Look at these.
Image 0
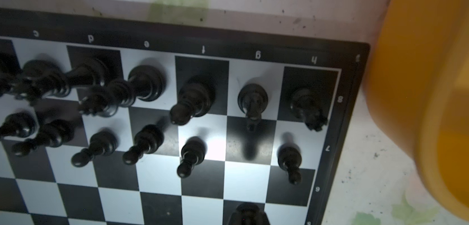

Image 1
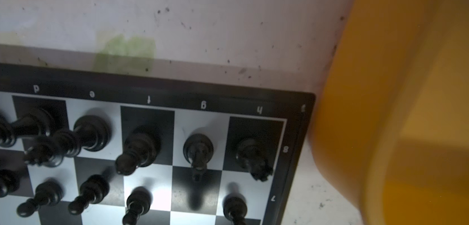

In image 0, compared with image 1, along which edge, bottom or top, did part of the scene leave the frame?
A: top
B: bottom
A
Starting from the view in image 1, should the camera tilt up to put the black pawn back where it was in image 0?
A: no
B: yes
A
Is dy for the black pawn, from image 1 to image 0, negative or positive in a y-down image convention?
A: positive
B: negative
B
